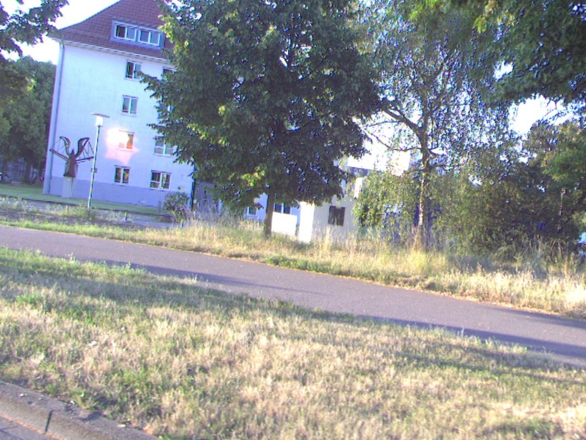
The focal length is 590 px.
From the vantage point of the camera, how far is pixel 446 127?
58.3 feet

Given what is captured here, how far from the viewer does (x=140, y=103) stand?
164ft

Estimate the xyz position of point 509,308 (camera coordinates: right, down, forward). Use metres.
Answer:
(4.03, 1.60, 10.41)

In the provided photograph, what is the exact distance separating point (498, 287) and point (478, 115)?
34.3 ft

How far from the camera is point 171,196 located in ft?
140

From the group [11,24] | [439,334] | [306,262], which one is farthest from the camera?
[306,262]

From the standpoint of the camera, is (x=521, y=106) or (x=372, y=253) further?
(x=372, y=253)

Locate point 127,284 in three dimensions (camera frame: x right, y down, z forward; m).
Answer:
(-2.42, 0.94, 9.44)

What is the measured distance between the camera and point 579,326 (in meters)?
9.01

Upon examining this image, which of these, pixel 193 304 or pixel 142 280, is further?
pixel 142 280

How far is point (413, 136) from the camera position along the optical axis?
763 inches

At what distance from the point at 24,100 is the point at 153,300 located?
351cm

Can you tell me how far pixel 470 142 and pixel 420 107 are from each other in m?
2.12

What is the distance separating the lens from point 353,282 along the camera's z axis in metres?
12.1

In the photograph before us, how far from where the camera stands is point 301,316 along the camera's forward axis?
807cm

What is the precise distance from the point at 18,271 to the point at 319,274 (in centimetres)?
582

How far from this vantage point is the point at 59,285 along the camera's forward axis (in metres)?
8.95

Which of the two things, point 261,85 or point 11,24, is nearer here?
point 11,24

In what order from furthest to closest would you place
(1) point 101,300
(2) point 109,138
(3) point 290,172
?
(2) point 109,138 → (3) point 290,172 → (1) point 101,300

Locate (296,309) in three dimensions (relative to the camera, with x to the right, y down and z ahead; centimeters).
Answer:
(7, 125, 857)

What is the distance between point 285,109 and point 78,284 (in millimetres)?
7840

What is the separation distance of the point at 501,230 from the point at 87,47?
38.5m

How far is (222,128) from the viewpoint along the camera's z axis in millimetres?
16821
